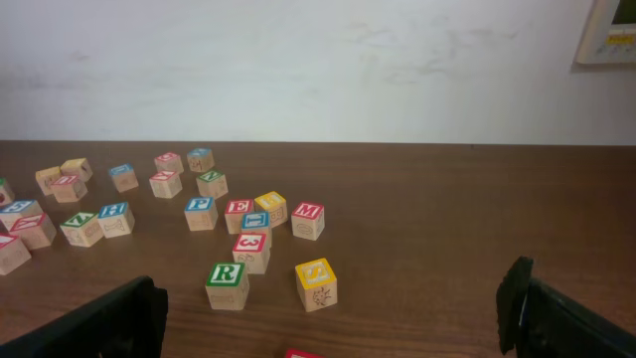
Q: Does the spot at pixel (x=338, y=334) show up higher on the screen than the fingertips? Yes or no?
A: No.
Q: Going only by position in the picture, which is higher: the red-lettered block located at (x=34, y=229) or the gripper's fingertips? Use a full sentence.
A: The red-lettered block located at (x=34, y=229) is higher in the picture.
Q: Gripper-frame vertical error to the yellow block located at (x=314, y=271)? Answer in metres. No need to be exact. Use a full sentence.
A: For the arm to point straight at the yellow block located at (x=314, y=271), its up/down shift in the gripper's frame is 0.13 m down.
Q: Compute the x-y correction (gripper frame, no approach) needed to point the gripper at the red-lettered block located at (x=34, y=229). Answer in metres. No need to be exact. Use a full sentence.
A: Aligning the claw with the red-lettered block located at (x=34, y=229) in the gripper frame takes 0.34 m left and 0.14 m down.
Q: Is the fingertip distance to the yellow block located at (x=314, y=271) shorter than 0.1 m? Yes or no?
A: No
